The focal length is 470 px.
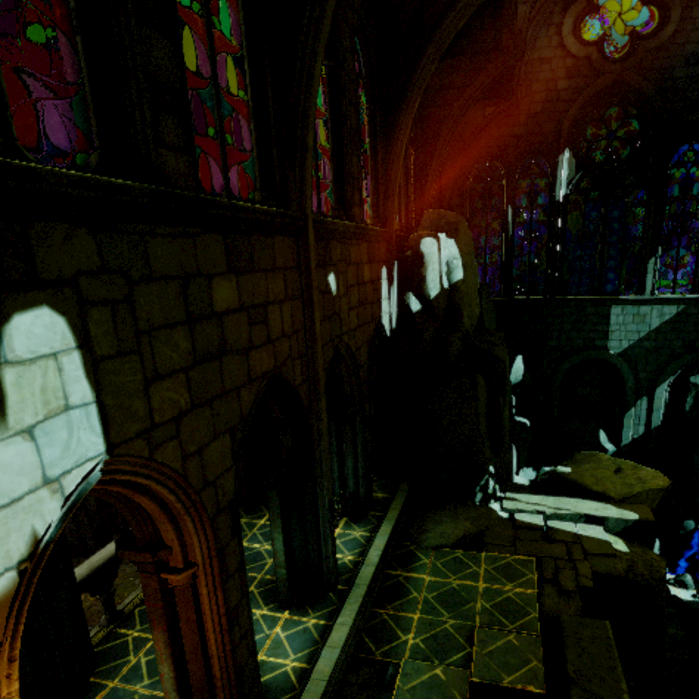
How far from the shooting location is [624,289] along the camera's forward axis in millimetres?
49902

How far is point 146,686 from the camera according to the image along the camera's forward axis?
7.30 metres

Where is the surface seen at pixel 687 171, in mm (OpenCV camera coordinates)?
(15135, -7885, 20497)

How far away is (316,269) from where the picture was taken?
851 cm

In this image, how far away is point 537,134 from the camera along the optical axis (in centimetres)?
2193

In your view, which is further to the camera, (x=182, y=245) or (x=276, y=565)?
(x=276, y=565)

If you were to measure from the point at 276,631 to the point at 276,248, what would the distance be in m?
6.57

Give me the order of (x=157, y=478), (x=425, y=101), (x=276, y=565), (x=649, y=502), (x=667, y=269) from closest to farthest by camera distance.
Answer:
(x=157, y=478)
(x=276, y=565)
(x=649, y=502)
(x=425, y=101)
(x=667, y=269)

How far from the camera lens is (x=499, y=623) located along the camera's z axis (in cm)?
826

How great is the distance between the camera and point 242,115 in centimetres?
718

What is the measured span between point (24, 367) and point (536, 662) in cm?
819

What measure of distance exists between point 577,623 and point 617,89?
22356mm

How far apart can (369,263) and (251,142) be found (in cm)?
500

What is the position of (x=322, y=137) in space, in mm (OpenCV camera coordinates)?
(-502, -4257, 10024)

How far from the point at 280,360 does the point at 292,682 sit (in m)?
5.02

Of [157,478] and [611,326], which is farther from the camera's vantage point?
[611,326]

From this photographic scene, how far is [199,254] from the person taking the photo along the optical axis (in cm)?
541

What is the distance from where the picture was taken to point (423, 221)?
14.8 meters

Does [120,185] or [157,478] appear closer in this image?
[120,185]

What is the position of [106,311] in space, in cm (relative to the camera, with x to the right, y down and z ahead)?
(-203, -30, 421)

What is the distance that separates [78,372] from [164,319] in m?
1.10

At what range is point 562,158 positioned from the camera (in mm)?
21749

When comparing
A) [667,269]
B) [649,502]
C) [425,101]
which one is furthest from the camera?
[667,269]
